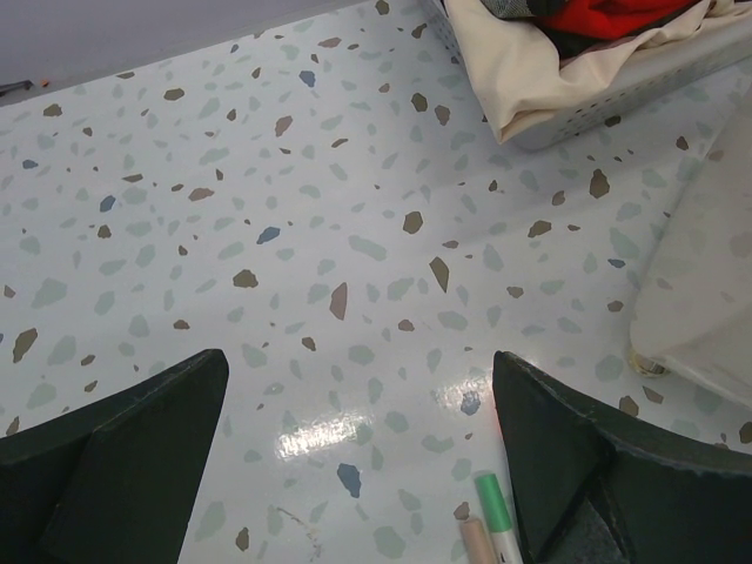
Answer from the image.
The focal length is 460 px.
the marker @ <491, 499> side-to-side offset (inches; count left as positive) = -3
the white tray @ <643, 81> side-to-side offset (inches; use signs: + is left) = -6
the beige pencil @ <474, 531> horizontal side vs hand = right
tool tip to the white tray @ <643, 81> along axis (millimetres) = 168
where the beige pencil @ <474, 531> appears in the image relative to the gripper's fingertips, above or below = below
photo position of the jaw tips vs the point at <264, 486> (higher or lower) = higher
